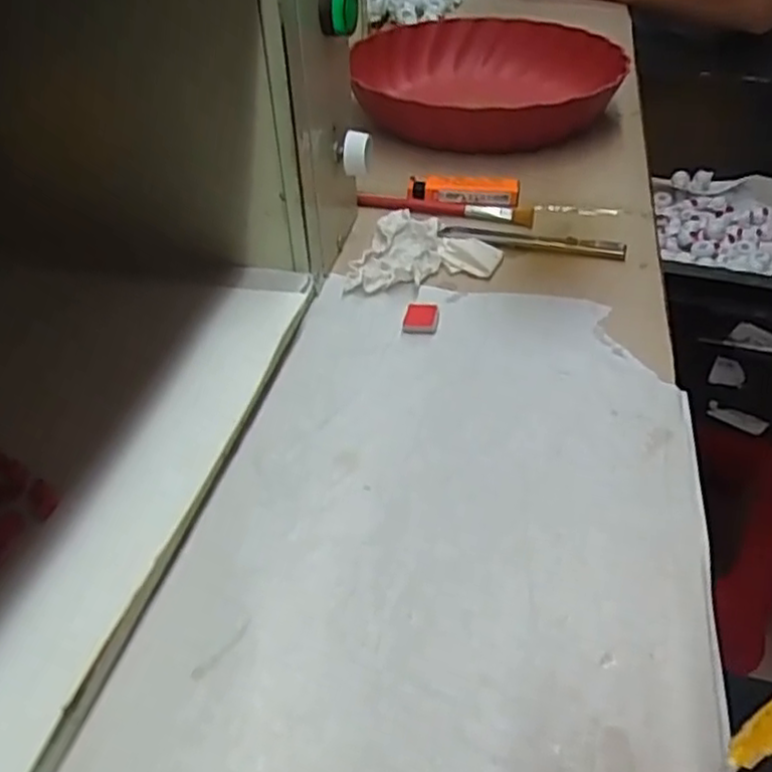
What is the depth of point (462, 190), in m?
0.507
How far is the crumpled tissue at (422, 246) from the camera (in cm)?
44.4
